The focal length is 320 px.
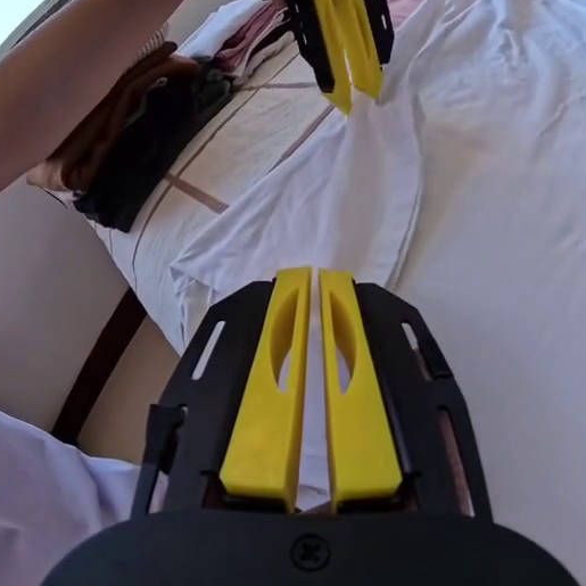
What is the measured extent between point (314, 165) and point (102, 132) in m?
0.35

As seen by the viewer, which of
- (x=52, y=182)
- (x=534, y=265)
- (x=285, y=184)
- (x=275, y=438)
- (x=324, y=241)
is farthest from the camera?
(x=52, y=182)

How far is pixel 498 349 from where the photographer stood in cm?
15.4

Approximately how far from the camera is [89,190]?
43.3 cm

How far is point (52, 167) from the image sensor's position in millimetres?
399

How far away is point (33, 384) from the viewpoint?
132.2cm

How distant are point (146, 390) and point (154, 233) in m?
1.17

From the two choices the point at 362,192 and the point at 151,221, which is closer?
the point at 362,192

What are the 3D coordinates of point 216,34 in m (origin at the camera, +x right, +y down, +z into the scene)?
(-0.154, -0.493, 0.495)

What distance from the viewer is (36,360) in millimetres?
1298

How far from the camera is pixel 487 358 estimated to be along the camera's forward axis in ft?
0.51

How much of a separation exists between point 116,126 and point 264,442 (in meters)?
0.53

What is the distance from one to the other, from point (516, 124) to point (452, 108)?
6.3 cm

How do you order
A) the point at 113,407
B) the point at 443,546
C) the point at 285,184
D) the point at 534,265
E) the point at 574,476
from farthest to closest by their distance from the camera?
the point at 113,407, the point at 285,184, the point at 534,265, the point at 574,476, the point at 443,546

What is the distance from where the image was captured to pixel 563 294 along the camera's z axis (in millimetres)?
143

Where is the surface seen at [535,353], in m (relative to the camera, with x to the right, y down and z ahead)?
(0.132, 0.031, 0.142)

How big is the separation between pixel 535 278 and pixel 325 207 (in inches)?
6.80

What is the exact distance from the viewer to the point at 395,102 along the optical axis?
283mm

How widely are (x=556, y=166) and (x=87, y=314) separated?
1726 millimetres

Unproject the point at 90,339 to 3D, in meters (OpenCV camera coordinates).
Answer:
(-1.035, 0.220, 1.449)

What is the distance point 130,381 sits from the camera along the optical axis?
145.5cm

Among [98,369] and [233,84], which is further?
[98,369]

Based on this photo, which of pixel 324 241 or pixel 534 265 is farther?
pixel 324 241
